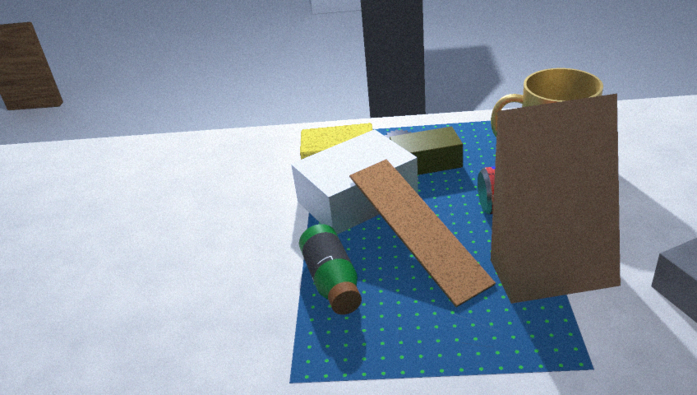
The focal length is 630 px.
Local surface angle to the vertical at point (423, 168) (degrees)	0 degrees
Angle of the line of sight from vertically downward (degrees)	54 degrees
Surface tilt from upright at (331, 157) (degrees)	90 degrees
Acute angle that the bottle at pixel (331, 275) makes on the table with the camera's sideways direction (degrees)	72 degrees
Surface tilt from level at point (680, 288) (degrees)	90 degrees
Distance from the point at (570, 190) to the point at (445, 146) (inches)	8.8 inches
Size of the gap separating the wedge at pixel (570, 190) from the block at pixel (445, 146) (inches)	6.9 inches
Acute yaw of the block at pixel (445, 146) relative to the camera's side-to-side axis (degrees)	9 degrees
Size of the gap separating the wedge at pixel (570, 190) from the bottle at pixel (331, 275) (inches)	5.6 inches
